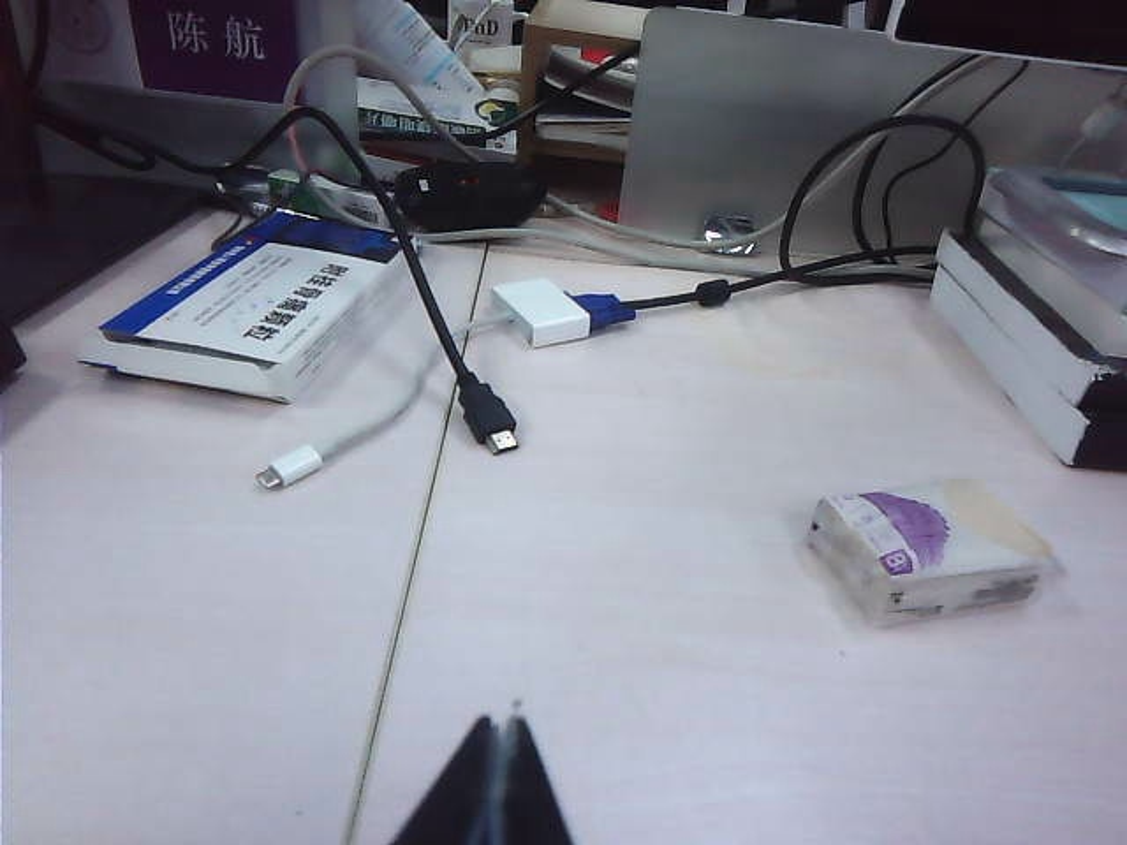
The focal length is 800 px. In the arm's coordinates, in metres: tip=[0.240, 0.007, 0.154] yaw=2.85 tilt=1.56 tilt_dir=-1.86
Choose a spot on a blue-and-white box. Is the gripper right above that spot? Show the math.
Blue-and-white box: at (247, 324)
Where the gripper would land: below the image
Error right in the image ≈ -0.157 m
Error up in the image ≈ 0.316 m
Image right, in the arm's axes = (cos(yaw), sin(yaw)) = (cos(2.85), sin(2.85)) = (-0.958, 0.287)
Image up, in the arm's axes = (-sin(yaw), cos(yaw)) = (-0.287, -0.958)
Move = error right · image right + error up · image up = -0.157 · (-0.958, 0.287) + 0.316 · (-0.287, -0.958) = (0.060, -0.348) m
Target = tip + move = (0.240, 0.007) + (0.060, -0.348) = (0.300, -0.341) m
Length of the move = √(0.060² + (-0.348)²) = 0.353 m
Lined up (within 0.02 m)? 0.353 ≥ 0.02, so no
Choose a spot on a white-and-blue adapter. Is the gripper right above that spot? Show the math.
White-and-blue adapter: at (560, 312)
Where the gripper would land: below the image
Error right in the image ≈ 0.002 m
Error up in the image ≈ 0.390 m
Image right, in the arm's axes = (cos(yaw), sin(yaw)) = (cos(2.85), sin(2.85)) = (-0.958, 0.287)
Image up, in the arm's axes = (-sin(yaw), cos(yaw)) = (-0.287, -0.958)
Move = error right · image right + error up · image up = 0.002 · (-0.958, 0.287) + 0.390 · (-0.287, -0.958) = (-0.114, -0.373) m
Target = tip + move = (0.240, 0.007) + (-0.114, -0.373) = (0.126, -0.366) m
Length of the move = √((-0.114)² + (-0.373)²) = 0.390 m
Lined up (within 0.02 m)? 0.390 ≥ 0.02, so no
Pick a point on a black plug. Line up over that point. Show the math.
Black plug: at (490, 425)
Where the gripper would land: below the image
Error right in the image ≈ -0.027 m
Error up in the image ≈ 0.268 m
Image right, in the arm's axes = (cos(yaw), sin(yaw)) = (cos(2.85), sin(2.85)) = (-0.958, 0.287)
Image up, in the arm's axes = (-sin(yaw), cos(yaw)) = (-0.287, -0.958)
Move = error right · image right + error up · image up = -0.027 · (-0.958, 0.287) + 0.268 · (-0.287, -0.958) = (-0.051, -0.264) m
Target = tip + move = (0.240, 0.007) + (-0.051, -0.264) = (0.189, -0.257) m
Length of the move = √((-0.051)² + (-0.264)²) = 0.269 m
Lined up before moving (within 0.02 m)? 0.269 ≥ 0.02, so no
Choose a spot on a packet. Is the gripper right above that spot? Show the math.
Packet: at (932, 546)
Where the gripper would land: below the image
Error right in the image ≈ 0.150 m
Error up in the image ≈ 0.181 m
Image right, in the arm's axes = (cos(yaw), sin(yaw)) = (cos(2.85), sin(2.85)) = (-0.958, 0.287)
Image up, in the arm's axes = (-sin(yaw), cos(yaw)) = (-0.287, -0.958)
Move = error right · image right + error up · image up = 0.150 · (-0.958, 0.287) + 0.181 · (-0.287, -0.958) = (-0.196, -0.130) m
Target = tip + move = (0.240, 0.007) + (-0.196, -0.130) = (0.044, -0.123) m
Length of the move = √((-0.196)² + (-0.130)²) = 0.235 m
Lined up (within 0.02 m)? 0.235 ≥ 0.02, so no
